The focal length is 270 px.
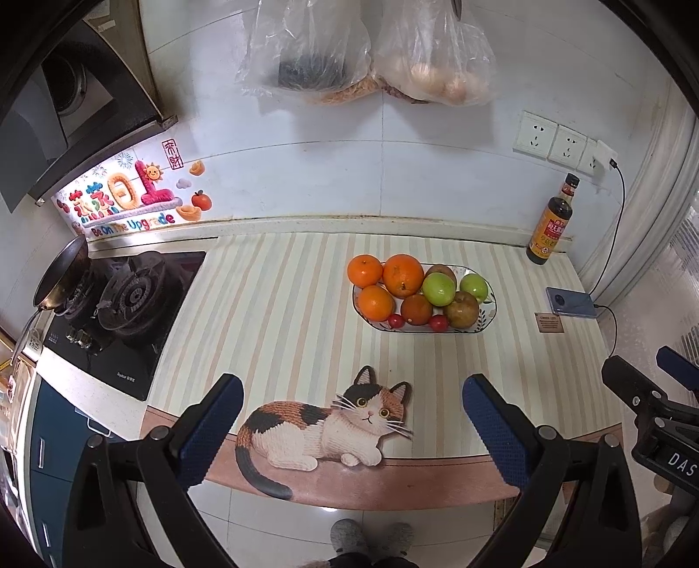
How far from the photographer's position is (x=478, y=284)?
0.453 m

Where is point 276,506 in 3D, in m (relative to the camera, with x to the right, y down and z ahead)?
(-0.316, 0.885, 0.847)

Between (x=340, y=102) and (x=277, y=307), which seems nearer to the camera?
(x=340, y=102)

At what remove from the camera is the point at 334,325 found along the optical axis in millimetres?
480

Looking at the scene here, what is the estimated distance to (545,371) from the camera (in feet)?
1.302

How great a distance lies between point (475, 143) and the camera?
0.413 m

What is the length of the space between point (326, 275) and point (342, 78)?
1.234ft

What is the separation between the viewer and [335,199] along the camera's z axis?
1.847 feet

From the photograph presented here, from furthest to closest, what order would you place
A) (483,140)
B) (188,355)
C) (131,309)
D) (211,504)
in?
(211,504)
(131,309)
(188,355)
(483,140)

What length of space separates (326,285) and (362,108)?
349 mm

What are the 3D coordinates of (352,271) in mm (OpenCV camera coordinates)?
(2, -45, 467)

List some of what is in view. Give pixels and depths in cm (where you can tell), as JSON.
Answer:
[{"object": "oval patterned plate", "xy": [490, 313], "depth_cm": 45.4}, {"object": "gas stove", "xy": [117, 301]}]

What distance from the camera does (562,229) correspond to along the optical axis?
0.451 meters

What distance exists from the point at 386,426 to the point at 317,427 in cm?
10.5

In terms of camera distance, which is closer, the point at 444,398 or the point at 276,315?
the point at 444,398

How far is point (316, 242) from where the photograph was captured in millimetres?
611

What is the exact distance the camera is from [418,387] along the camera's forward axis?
40.6 cm

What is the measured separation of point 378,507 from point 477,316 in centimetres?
34.3
